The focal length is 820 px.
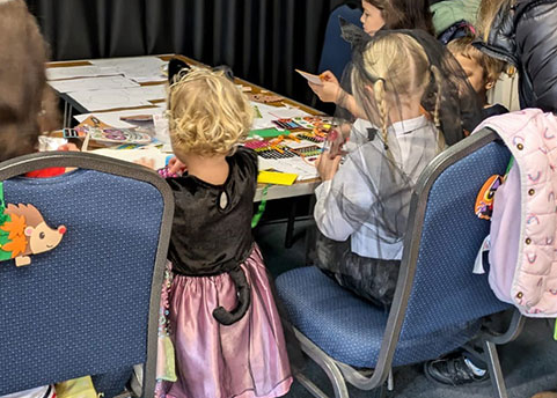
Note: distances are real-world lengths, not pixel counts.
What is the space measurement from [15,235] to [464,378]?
61.5 inches

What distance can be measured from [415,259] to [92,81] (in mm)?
1794

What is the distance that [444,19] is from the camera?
3.30m

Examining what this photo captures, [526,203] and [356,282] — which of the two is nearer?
[526,203]

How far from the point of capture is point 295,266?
10.7ft

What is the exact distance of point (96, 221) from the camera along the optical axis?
1.34m

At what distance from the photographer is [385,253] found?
180cm

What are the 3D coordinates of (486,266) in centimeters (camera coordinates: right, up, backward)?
(41, -13, -166)

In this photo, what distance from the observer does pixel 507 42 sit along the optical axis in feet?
6.21

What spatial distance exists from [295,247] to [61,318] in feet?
6.74

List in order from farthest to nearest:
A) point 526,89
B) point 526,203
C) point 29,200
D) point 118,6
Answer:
point 118,6, point 526,89, point 526,203, point 29,200

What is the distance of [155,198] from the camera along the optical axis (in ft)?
4.53

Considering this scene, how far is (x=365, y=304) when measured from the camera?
1.90 m

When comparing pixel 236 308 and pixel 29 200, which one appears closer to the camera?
pixel 29 200

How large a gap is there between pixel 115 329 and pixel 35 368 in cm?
16

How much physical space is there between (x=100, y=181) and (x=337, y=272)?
0.80 meters

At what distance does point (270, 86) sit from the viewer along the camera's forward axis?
151 inches

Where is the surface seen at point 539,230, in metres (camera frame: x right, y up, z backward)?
(0.48, -0.06, -1.56)

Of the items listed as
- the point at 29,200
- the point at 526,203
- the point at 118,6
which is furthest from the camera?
the point at 118,6

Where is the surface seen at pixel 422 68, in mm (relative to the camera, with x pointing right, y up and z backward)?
(304, 277, -1756)

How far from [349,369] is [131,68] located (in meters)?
1.86

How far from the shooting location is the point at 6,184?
123cm

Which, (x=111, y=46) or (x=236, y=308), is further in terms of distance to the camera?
(x=111, y=46)
